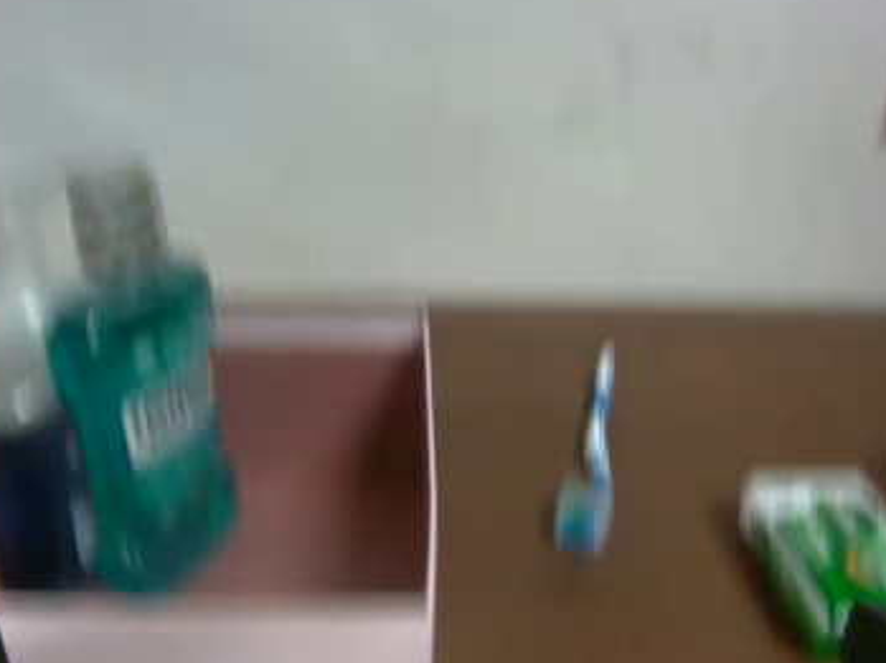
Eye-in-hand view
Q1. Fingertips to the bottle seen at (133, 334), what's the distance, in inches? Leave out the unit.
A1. 8.7

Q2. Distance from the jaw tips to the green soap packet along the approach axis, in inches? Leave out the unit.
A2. 8.3

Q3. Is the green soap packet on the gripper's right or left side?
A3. right

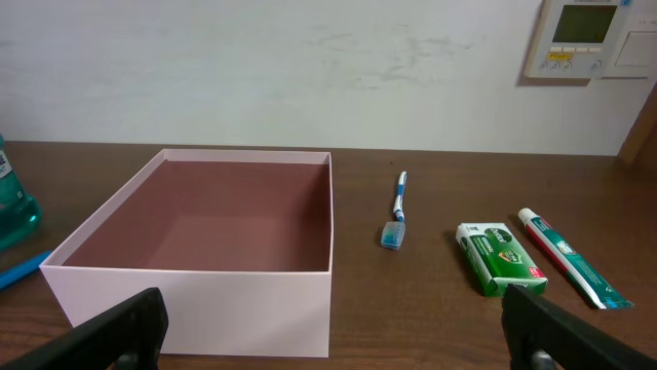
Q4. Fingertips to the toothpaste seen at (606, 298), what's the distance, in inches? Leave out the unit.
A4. 13.6

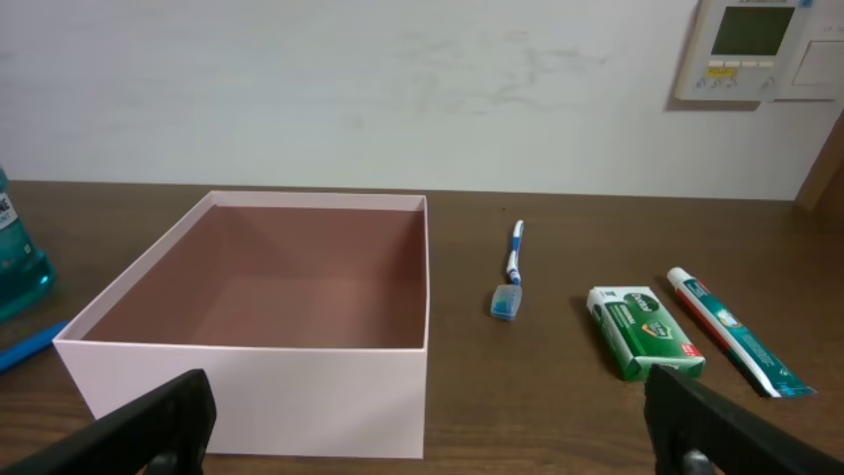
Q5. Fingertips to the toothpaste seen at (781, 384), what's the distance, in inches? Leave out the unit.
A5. 13.6

